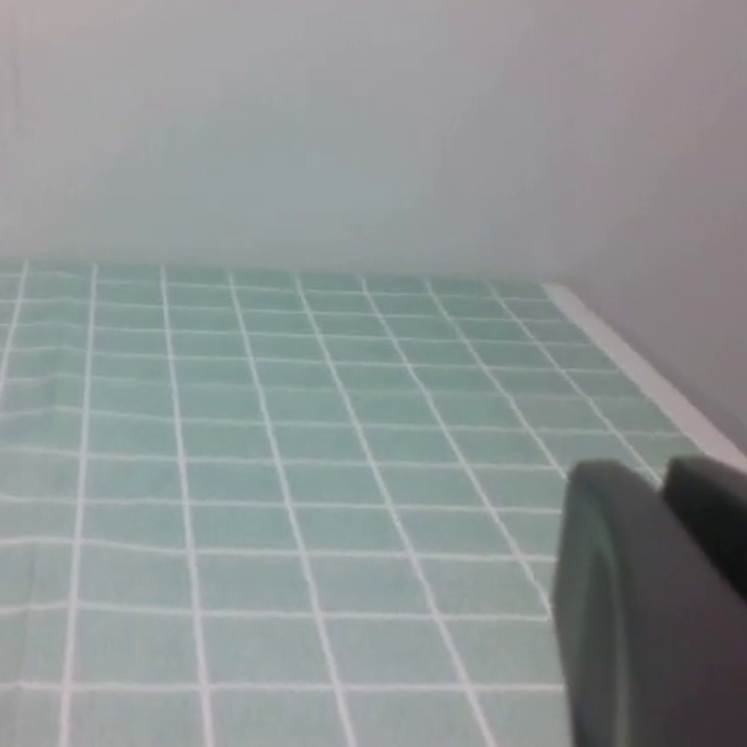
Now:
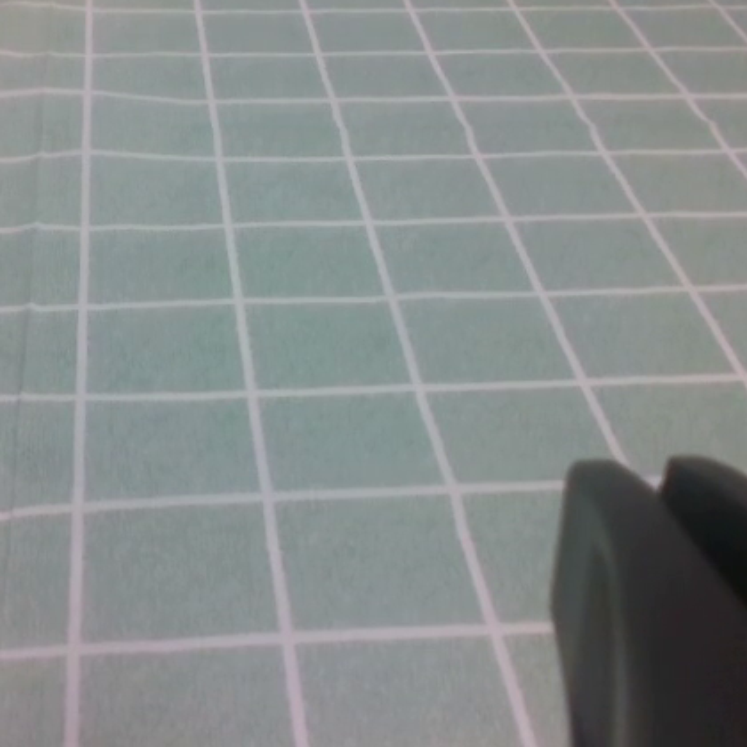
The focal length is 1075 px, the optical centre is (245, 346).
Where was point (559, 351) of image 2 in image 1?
out of view
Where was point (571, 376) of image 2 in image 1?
out of view
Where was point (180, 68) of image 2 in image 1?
[163, 516]
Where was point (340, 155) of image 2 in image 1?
[309, 613]
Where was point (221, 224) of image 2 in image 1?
[197, 686]
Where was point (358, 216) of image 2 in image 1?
[326, 680]
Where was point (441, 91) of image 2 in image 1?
[401, 548]
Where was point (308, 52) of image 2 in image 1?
[280, 503]
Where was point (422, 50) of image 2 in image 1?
[383, 505]
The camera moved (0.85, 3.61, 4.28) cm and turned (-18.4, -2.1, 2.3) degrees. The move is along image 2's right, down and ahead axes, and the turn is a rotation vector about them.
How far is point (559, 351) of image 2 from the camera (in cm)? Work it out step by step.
Match in image 1: out of view, so can't triangulate
Depth by eye ≈ 34.0 cm
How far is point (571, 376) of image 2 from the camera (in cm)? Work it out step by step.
Match in image 1: out of view, so can't triangulate
Depth by eye ≈ 33.2 cm
